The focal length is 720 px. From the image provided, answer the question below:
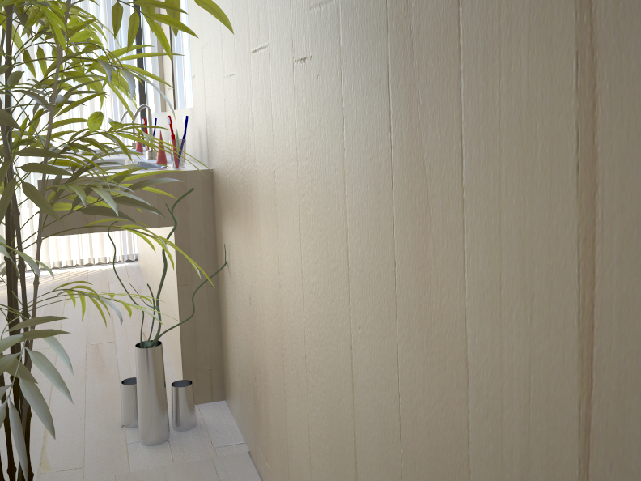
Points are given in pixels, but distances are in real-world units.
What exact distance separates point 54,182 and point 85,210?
0.22 feet

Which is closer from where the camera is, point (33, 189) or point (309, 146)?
point (33, 189)

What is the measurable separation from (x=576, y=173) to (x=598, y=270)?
3.0 inches

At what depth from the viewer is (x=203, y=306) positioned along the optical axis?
7.77ft

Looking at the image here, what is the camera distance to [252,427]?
6.55ft

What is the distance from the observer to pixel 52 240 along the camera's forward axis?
4.58 m

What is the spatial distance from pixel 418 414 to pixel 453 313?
181 millimetres

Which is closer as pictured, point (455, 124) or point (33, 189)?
point (455, 124)

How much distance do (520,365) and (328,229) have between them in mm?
560

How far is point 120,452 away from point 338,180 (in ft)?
4.41

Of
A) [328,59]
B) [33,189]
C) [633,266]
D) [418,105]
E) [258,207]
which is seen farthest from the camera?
[258,207]

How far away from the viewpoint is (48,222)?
7.15ft

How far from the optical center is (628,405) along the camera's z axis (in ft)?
1.78

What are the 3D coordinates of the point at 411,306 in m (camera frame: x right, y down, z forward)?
(0.11, 0.08, 0.90)

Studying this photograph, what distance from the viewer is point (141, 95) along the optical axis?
467cm

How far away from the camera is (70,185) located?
1.05m

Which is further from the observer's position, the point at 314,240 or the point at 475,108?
the point at 314,240

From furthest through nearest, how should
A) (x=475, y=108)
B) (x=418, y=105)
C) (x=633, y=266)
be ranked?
(x=418, y=105) → (x=475, y=108) → (x=633, y=266)

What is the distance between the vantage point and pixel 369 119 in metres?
0.97

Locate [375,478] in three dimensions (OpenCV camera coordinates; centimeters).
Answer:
(8, 35, 109)

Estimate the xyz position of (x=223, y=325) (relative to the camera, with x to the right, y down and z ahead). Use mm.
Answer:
(-312, 273, 2339)

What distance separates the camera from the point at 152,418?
2116mm

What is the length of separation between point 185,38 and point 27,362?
1.84 m
